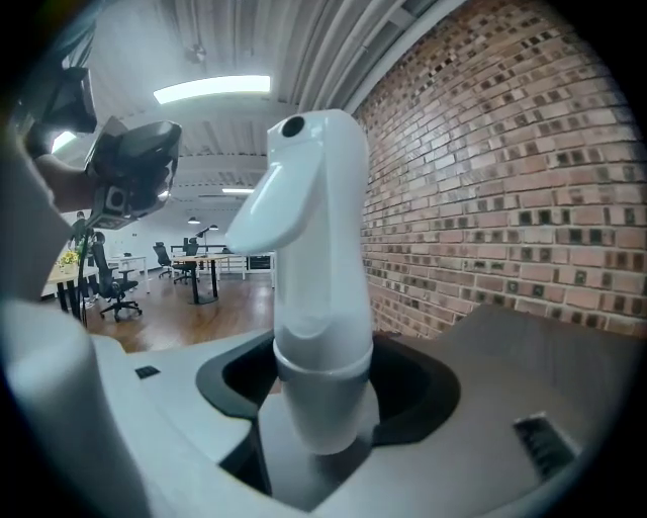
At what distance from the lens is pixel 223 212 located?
4659mm

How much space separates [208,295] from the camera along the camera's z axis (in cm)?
236.9

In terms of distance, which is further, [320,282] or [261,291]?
[261,291]

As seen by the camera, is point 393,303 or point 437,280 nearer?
point 437,280

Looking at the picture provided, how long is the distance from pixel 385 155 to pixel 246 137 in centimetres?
280.0

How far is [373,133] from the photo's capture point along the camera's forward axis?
3.416 feet

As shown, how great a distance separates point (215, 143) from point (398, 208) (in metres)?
3.583

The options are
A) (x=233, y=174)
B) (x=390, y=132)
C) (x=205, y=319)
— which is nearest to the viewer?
(x=390, y=132)

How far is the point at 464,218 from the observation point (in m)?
0.521

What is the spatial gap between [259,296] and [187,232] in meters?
4.448

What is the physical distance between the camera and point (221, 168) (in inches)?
108.10

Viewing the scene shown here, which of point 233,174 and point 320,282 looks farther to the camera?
point 233,174

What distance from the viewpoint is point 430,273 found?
0.705m

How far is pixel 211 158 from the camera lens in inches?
102.00

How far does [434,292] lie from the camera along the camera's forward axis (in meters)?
0.679

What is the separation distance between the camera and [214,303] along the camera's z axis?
2118 mm

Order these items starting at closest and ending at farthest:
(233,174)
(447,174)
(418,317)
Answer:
(447,174)
(418,317)
(233,174)

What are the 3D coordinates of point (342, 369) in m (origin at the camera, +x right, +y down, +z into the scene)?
(0.008, 0.053, 0.063)

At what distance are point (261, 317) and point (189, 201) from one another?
548.1 cm

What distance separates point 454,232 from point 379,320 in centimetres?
81.2

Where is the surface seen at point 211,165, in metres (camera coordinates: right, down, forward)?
(-2.562, -2.102, 2.644)

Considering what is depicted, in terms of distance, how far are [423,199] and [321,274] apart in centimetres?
91.2

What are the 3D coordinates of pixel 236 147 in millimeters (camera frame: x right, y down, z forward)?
(-1869, -2328, 2494)
